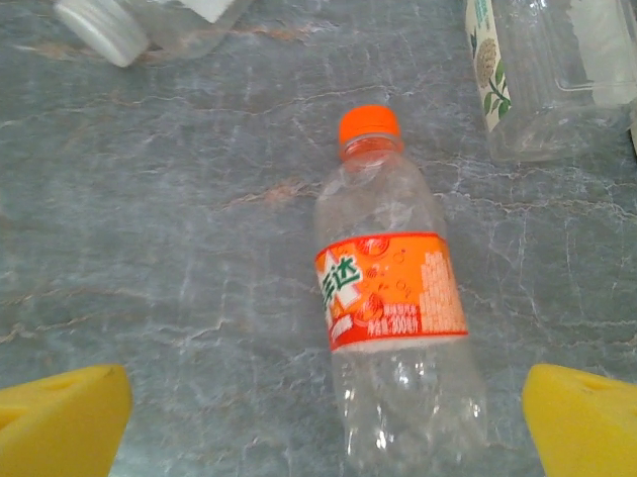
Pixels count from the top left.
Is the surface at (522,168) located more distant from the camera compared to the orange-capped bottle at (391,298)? yes
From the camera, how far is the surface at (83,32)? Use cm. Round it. 20
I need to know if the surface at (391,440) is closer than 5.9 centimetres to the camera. no
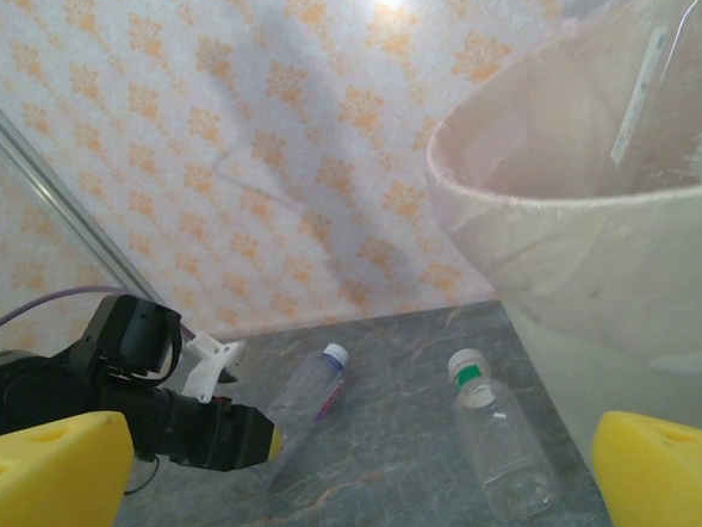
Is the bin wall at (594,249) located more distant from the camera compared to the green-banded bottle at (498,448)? no
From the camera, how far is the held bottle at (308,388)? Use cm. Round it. 58
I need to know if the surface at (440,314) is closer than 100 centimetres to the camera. yes
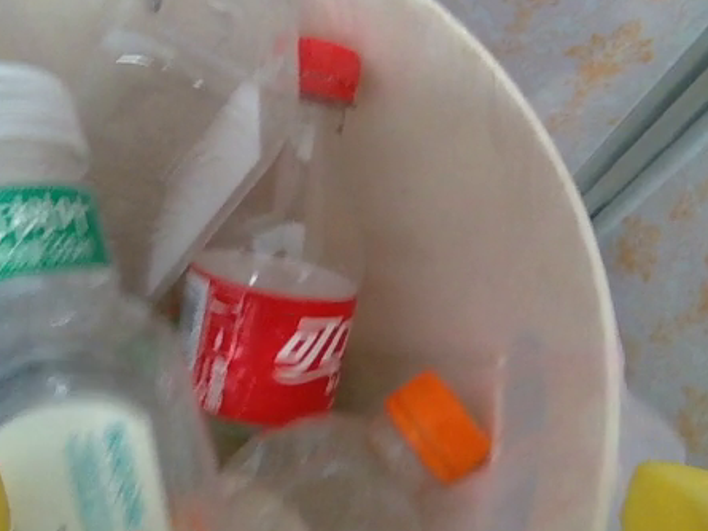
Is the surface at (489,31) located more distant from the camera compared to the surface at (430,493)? yes
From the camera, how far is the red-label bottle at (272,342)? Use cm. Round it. 20
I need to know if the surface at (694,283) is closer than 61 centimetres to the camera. yes
